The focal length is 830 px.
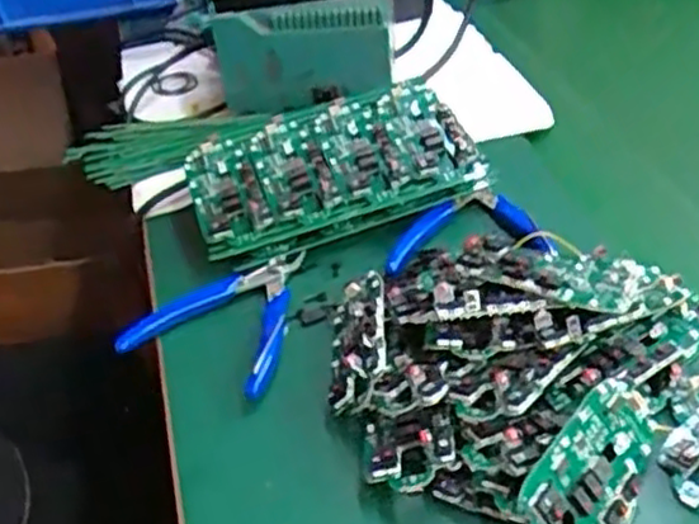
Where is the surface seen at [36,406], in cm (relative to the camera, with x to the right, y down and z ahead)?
(-28.6, 13.2, 75.6)

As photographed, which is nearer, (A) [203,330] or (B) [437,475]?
(B) [437,475]

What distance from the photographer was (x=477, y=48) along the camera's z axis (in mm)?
770

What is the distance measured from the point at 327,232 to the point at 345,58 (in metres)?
0.19

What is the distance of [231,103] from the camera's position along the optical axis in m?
0.69

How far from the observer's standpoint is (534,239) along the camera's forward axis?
1.717ft

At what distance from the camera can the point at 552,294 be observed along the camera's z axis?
16.49 inches

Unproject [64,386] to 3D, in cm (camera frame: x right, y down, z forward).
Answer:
(-26.2, 11.4, 76.2)

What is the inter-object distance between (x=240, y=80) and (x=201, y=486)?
35.8 cm

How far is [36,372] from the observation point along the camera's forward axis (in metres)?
0.78

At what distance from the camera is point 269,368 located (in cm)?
47.1

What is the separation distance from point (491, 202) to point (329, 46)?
0.20 meters

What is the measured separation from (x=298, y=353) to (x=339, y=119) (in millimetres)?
195

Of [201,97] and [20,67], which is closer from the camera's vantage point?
[201,97]

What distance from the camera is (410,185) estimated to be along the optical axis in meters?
0.56

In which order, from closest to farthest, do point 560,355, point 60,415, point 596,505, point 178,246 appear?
1. point 596,505
2. point 560,355
3. point 178,246
4. point 60,415

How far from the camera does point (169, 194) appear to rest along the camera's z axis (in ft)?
2.05

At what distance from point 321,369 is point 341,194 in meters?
0.14

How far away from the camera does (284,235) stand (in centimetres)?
55.1

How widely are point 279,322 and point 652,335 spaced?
0.693 feet

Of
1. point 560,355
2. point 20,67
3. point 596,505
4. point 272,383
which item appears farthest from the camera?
point 20,67

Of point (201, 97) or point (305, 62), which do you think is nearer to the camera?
point (305, 62)

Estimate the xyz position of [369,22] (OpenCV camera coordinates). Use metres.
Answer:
(0.016, -0.191, 0.665)
